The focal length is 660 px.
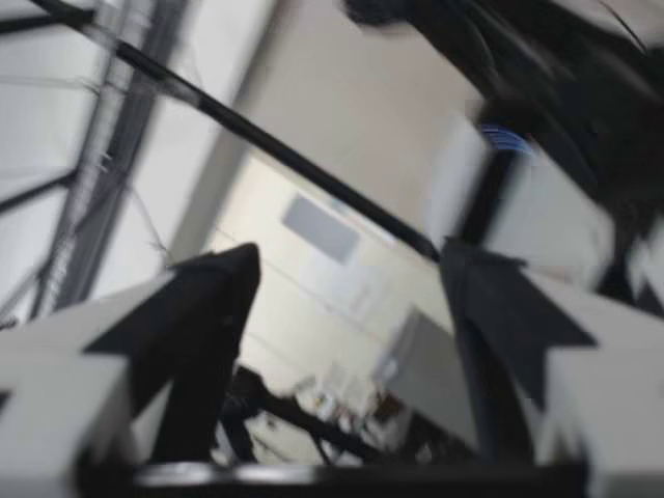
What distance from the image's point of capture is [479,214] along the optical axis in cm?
27.2

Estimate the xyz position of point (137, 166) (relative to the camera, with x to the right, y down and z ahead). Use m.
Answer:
(-0.772, -0.373, 2.670)

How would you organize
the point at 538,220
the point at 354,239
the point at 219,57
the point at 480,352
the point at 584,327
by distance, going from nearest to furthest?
the point at 584,327 < the point at 480,352 < the point at 538,220 < the point at 219,57 < the point at 354,239

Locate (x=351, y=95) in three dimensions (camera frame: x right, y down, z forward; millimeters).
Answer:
(90, -649, 2632)

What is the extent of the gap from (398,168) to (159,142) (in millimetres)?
969

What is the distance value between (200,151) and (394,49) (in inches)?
33.79

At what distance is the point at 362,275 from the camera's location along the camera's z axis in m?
3.142

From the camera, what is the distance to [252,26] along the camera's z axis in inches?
97.24

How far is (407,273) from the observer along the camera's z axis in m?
3.124

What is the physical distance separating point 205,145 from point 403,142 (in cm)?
78.9

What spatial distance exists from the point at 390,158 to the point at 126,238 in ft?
3.816

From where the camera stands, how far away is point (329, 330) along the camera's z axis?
323.3 centimetres

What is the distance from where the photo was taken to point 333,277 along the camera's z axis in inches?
124.05

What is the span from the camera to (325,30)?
2.559 m

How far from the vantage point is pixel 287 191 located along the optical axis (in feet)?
9.996

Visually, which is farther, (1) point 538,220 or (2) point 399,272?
(2) point 399,272

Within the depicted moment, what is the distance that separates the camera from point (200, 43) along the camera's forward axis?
2487 millimetres

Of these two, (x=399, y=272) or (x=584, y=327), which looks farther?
(x=399, y=272)

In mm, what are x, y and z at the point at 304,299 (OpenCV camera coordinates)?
(-116, 196, 3190)

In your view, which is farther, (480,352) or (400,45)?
(400,45)

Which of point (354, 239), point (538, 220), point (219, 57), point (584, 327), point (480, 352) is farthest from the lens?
point (354, 239)

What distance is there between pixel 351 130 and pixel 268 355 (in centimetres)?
124.3

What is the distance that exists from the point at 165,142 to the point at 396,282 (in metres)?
1.243
